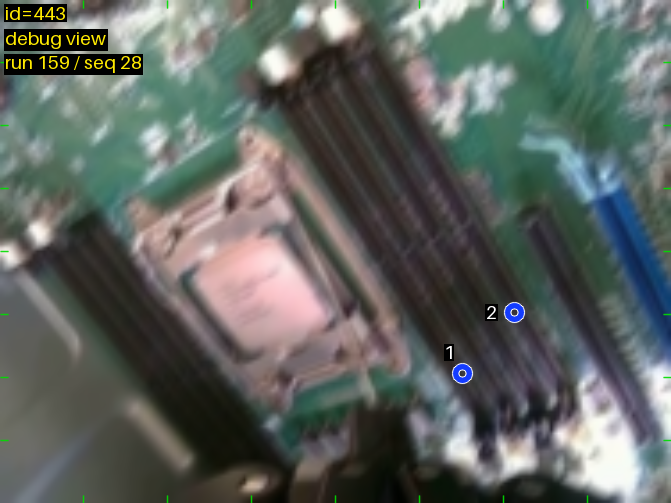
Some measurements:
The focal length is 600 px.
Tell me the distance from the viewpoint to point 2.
7.7 inches.
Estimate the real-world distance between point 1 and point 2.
1.2 inches.
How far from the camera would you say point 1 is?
8.3 inches.
